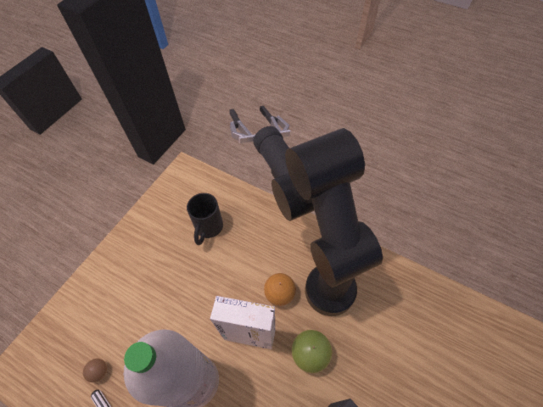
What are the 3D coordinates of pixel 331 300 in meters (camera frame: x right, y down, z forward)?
(0.115, 0.187, 0.685)

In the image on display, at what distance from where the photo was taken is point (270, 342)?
0.619 meters

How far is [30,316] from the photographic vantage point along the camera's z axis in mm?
1479

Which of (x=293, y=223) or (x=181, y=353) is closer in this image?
(x=181, y=353)

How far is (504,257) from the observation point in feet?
5.205

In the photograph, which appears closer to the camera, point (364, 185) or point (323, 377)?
point (323, 377)

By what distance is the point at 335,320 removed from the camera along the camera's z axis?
0.704m

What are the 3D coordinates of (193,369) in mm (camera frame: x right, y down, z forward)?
(-99, 210, 450)

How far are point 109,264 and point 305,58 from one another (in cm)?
196.1

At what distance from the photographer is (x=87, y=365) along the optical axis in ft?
2.077

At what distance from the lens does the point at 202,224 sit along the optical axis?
0.742 m

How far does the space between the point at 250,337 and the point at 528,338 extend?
0.533 metres

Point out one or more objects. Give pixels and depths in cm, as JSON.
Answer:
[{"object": "box", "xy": [244, 321], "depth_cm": 53.7}, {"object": "mug", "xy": [204, 209], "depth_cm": 81.1}, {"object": "ball", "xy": [94, 370], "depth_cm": 62.8}, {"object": "bottle", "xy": [169, 371], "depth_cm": 41.7}]

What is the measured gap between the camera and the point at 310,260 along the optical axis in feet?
2.522

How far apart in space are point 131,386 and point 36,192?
5.704 feet

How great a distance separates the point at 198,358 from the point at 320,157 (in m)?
0.323

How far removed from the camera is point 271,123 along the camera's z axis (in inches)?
29.76

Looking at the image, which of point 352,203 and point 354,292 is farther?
point 354,292
